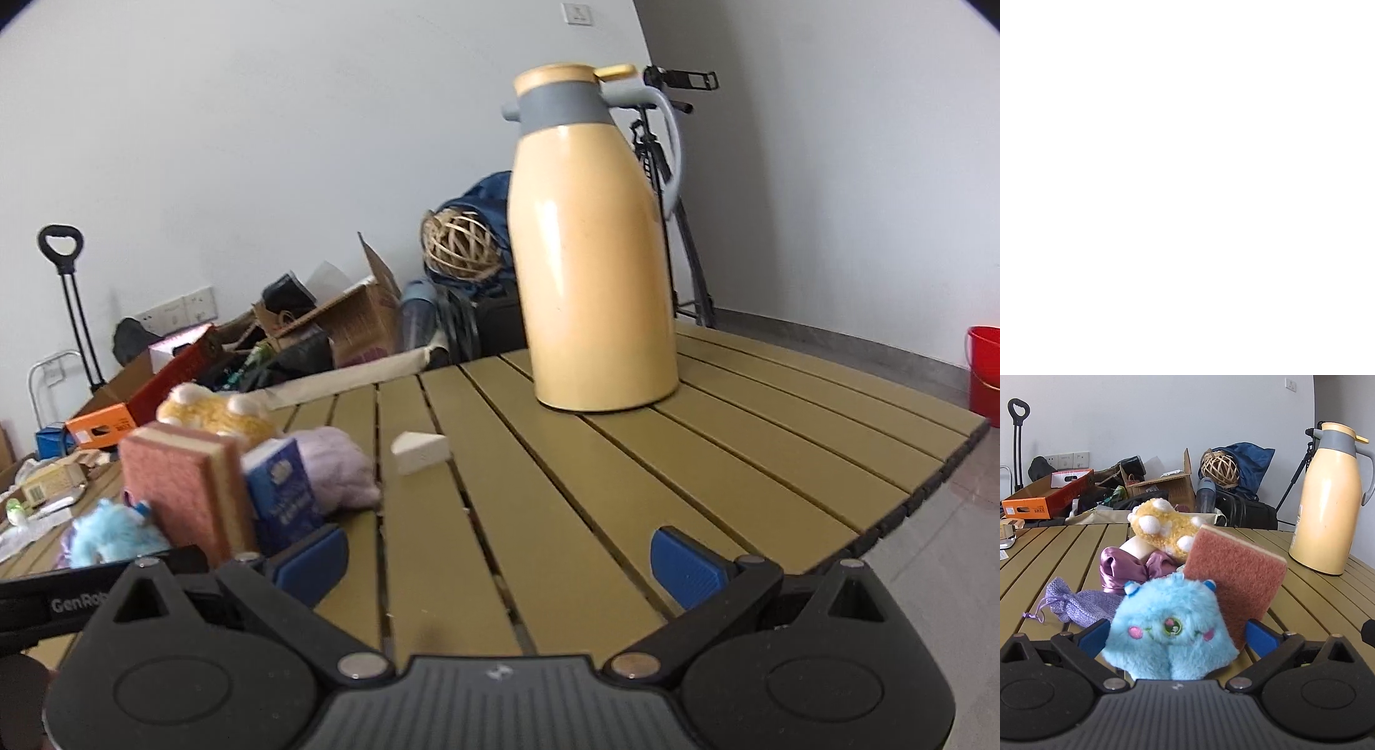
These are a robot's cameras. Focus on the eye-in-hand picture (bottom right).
**Question:** Give me the range from the camera to the yellow plush paw located at column 1166, row 528. Roughly is fine. Reply in plain English.
**Answer:** Approximately 25 centimeters.

**Question:** Say the depth of the tall yellow thermos jug located at column 1330, row 499. Roughly is fine. Reply in plain English.
**Answer:** About 33 centimeters.

**Question:** How far is the wicker ball located at column 1219, row 469 from where the picture was taken? Roughly is fine. Reply in plain English.
**Answer:** 96 centimeters or so.

**Question:** depth of the pink scouring sponge located at column 1241, row 577
Roughly is fine. Reply in plain English.
**Answer:** 15 centimeters or so.

